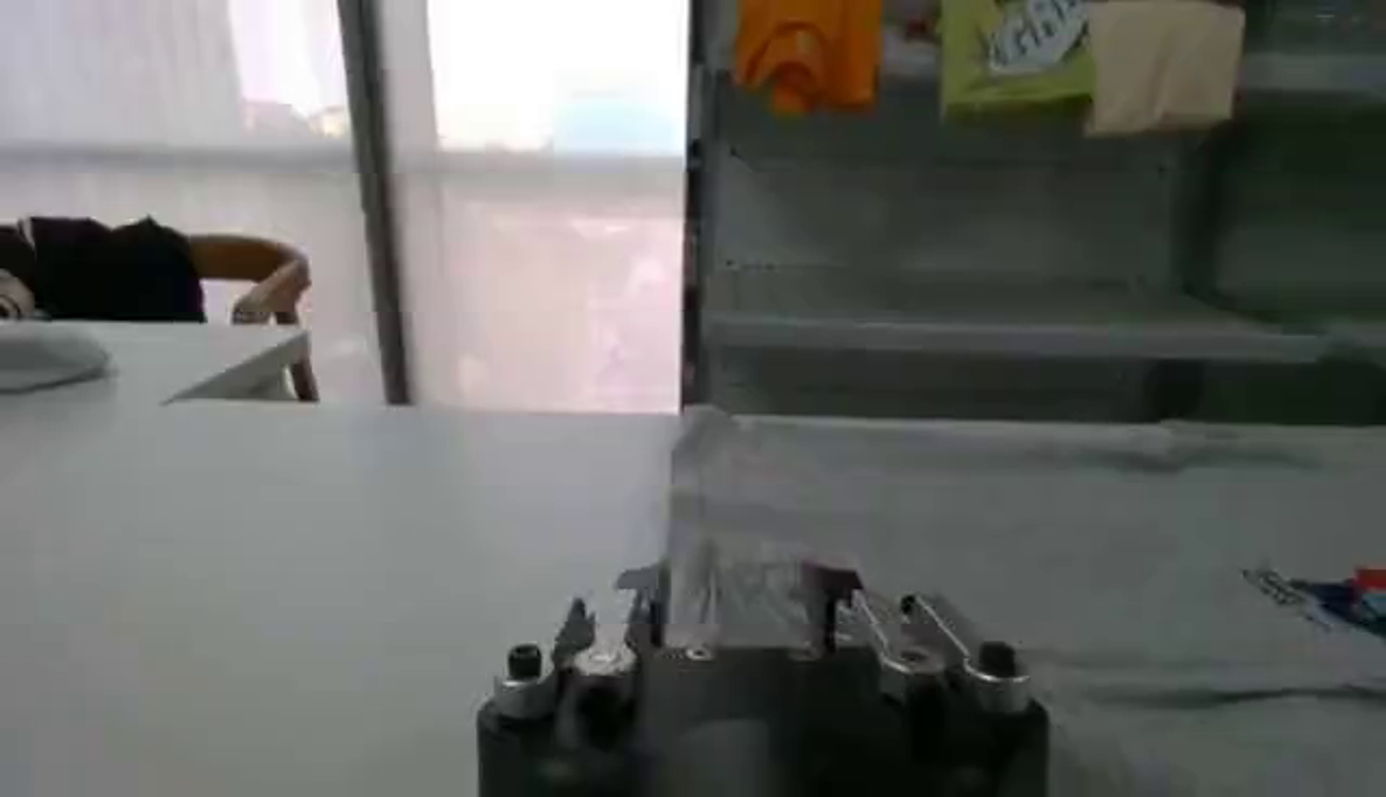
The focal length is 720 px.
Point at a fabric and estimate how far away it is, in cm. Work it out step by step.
Pixel: (1166, 42)
Edges: (1096, 67), (1237, 67)
Apparent span = 1237 - 1096 = 141 px
Physical span: about 18.3 cm
Distance from the camera = focal length * physical span / apparent span = 720 * 18.3 / 141 = 93.4 cm
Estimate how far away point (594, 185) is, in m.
1.519
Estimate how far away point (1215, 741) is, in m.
0.223
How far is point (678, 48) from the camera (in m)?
1.405
